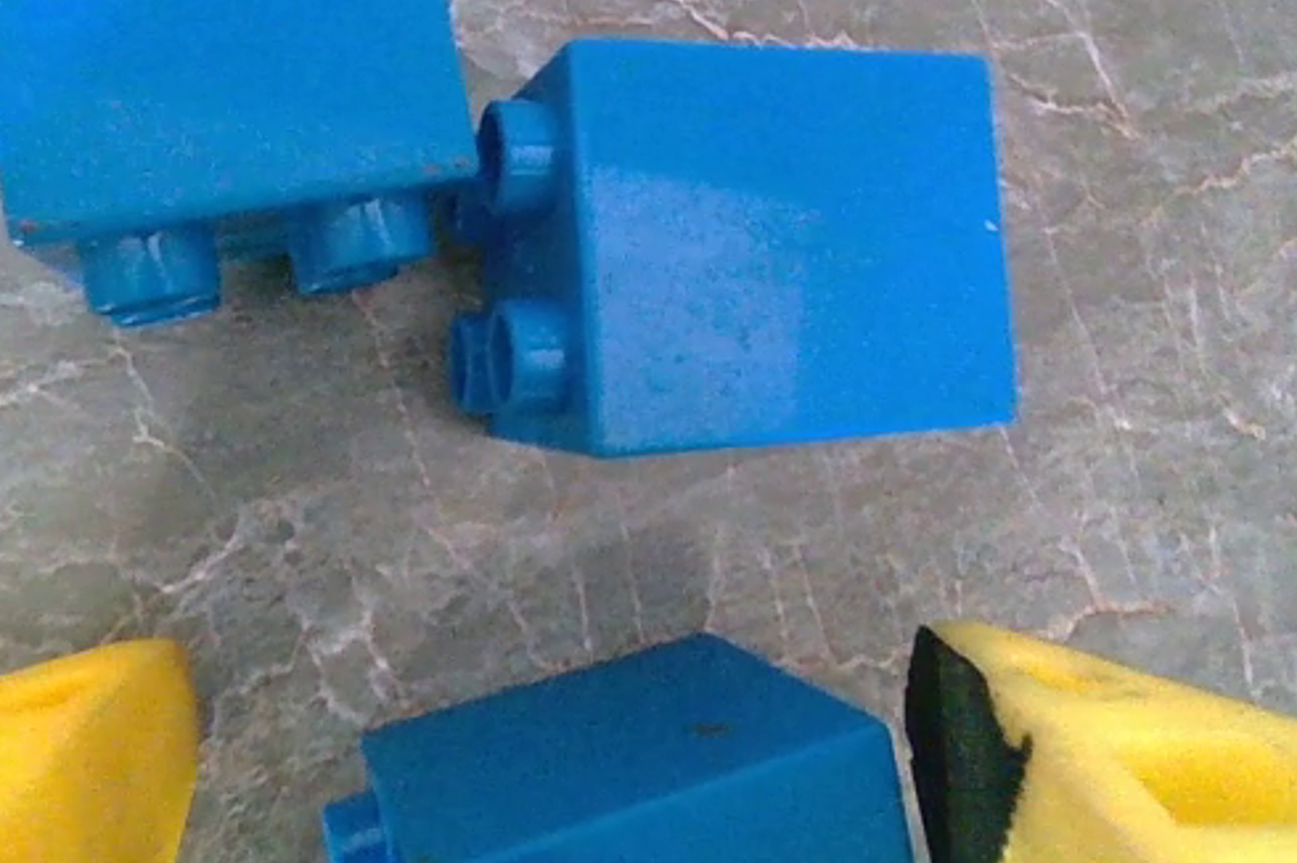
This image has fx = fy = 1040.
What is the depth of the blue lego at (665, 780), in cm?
8.3
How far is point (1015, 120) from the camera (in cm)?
12.8
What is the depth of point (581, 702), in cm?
9.6
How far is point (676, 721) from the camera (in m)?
0.087
